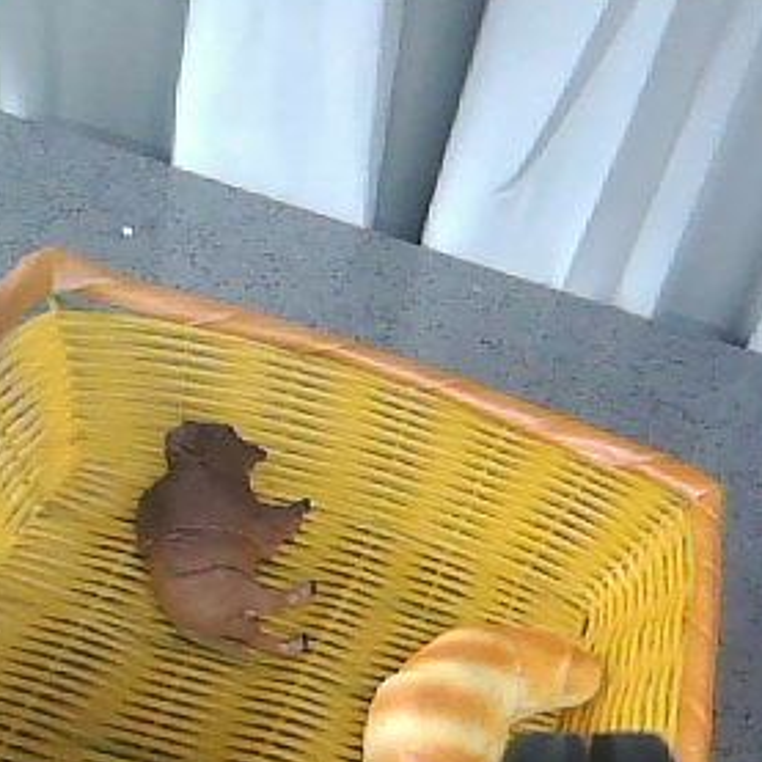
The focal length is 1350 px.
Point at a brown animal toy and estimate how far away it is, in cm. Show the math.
Pixel: (204, 532)
Opposite edges: (217, 425), (231, 653)
Apparent size = √((231 − 217)² + (653 − 425)²) = 228 px
Actual size ≈ 8.7 cm
Depth = focal length × actual size ÷ apparent size = 1350 × 8.7 ÷ 228 = 51.5 cm
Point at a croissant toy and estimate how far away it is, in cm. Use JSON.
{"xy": [444, 711], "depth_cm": 45.9}
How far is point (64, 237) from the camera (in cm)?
63.6
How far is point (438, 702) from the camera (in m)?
0.46
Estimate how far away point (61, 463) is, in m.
0.52
